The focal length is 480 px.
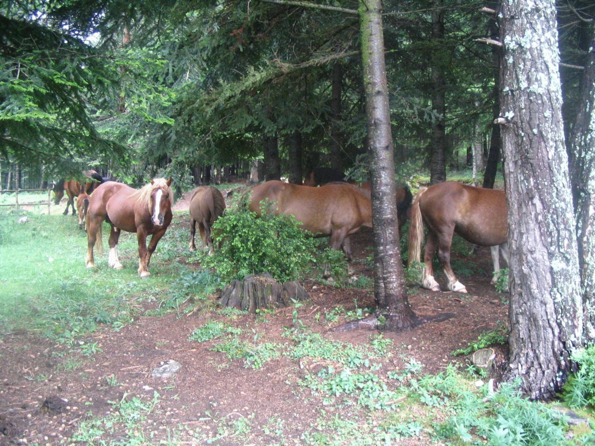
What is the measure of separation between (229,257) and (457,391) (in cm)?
367

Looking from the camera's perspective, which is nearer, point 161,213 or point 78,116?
point 78,116

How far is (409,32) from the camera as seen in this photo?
1027cm

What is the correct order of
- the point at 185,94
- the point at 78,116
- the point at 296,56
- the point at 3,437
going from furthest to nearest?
the point at 185,94 → the point at 296,56 → the point at 78,116 → the point at 3,437

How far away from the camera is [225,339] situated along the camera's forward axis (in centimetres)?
562

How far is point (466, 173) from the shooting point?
27.0m

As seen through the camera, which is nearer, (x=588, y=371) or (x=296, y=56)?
(x=588, y=371)

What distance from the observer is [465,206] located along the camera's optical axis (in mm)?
7957

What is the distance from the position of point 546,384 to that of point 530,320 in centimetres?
53

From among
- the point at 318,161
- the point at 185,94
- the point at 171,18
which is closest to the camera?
the point at 171,18

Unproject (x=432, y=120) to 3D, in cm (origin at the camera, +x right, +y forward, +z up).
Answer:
(244, 867, 186)

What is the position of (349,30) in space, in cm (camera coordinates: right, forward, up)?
(78, 712, 286)

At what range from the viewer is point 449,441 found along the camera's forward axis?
11.9ft

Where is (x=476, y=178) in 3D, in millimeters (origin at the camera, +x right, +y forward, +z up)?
(8199, 21938, 2057)

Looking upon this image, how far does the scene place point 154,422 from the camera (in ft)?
13.2

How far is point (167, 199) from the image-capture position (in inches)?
341

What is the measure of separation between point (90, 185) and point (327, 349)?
1431cm

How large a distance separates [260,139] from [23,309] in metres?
7.93

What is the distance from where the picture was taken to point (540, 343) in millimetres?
4039

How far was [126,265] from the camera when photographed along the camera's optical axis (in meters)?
9.92

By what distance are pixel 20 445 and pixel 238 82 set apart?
498cm

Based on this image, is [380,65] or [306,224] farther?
[306,224]

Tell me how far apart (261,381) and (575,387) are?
8.85 feet
